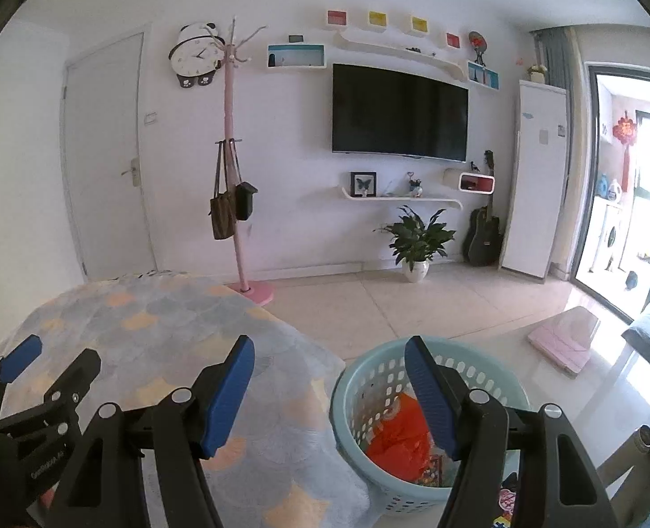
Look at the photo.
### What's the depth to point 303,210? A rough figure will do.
1.8 metres

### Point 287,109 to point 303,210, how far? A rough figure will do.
0.7 metres

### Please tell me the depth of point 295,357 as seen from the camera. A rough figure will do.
0.3 metres

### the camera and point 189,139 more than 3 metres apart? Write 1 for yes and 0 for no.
0

